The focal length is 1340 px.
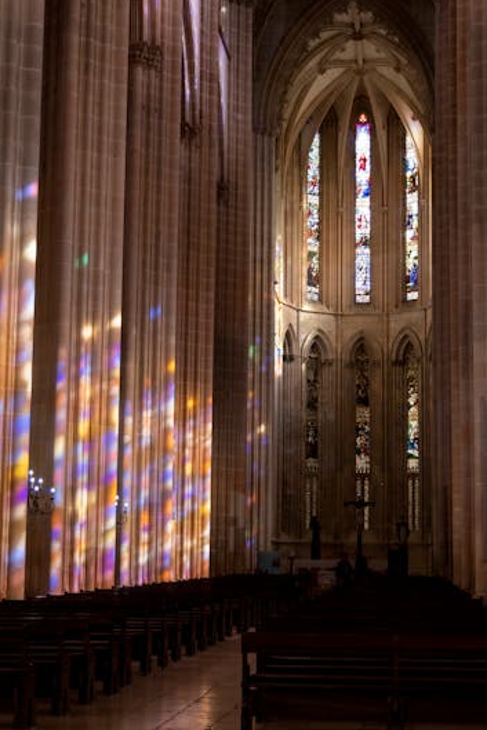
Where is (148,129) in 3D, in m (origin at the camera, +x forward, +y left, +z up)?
(31.08, 2.22, 5.50)

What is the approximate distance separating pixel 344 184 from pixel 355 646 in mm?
54151

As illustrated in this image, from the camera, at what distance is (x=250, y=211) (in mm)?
46732

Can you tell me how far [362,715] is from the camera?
10967 millimetres

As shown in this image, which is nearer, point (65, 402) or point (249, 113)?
point (65, 402)

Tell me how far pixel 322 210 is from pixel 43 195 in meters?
40.9

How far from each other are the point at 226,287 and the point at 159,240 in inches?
543

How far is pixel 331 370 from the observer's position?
62.6 metres

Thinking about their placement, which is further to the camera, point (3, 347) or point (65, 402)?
point (65, 402)

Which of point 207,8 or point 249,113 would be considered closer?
point 207,8

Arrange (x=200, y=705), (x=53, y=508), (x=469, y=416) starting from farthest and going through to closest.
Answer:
(x=469, y=416) → (x=53, y=508) → (x=200, y=705)

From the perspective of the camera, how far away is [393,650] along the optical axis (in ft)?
35.1

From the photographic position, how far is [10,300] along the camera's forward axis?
1926cm

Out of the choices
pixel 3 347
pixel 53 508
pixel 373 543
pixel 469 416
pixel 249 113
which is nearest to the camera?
pixel 3 347

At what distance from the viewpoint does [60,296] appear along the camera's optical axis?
23351 mm

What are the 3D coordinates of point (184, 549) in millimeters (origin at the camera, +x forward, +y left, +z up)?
(34460, 1525, -4752)

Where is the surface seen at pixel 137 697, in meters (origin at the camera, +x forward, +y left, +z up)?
(13.52, 1.07, -3.35)

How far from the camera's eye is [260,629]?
12274 mm

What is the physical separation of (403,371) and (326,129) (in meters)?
12.3

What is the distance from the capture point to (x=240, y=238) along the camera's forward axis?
44938 mm

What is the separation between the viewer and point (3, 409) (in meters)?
19.0

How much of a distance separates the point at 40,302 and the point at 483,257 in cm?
771

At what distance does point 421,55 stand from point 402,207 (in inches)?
477
